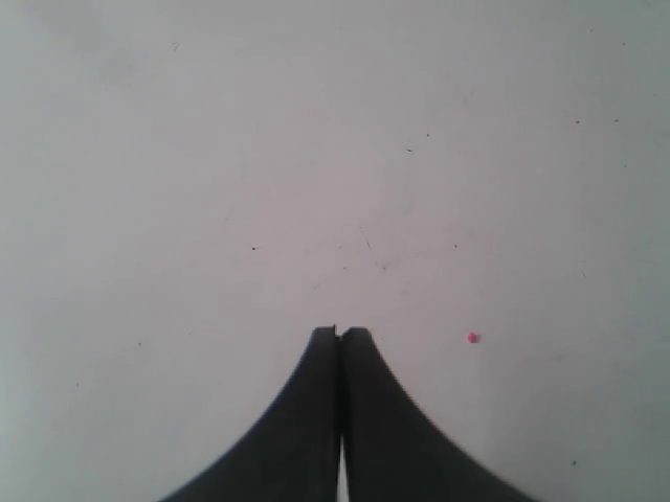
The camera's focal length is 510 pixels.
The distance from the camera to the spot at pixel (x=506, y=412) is 20.3 cm.
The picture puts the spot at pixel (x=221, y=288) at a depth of 27.0 cm.
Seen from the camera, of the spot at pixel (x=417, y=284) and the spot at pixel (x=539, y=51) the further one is the spot at pixel (x=539, y=51).
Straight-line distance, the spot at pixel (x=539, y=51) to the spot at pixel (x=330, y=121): 13.5 cm.
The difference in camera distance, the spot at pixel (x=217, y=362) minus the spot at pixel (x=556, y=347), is 3.3 cm.
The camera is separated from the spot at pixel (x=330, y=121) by 32.9 cm.
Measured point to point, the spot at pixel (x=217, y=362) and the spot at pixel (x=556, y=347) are 15.0 cm apart.
